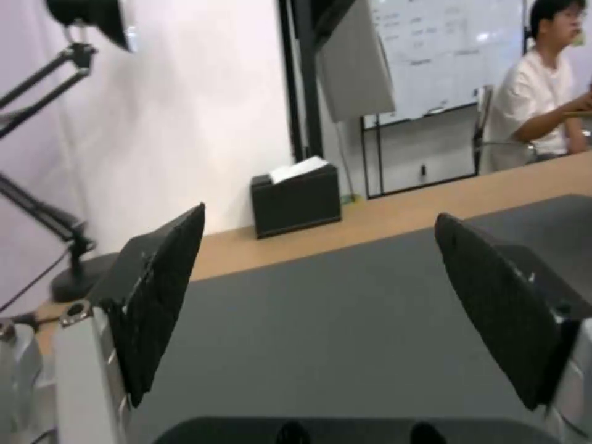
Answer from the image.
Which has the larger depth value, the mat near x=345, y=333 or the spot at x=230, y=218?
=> the spot at x=230, y=218
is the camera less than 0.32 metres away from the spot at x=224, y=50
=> no
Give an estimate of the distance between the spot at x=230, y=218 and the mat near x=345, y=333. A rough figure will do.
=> 0.51 metres
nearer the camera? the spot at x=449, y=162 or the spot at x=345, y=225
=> the spot at x=345, y=225
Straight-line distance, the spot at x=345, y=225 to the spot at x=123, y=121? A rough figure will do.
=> 0.57 metres
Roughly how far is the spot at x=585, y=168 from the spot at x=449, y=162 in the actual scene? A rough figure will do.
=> 2.51 metres
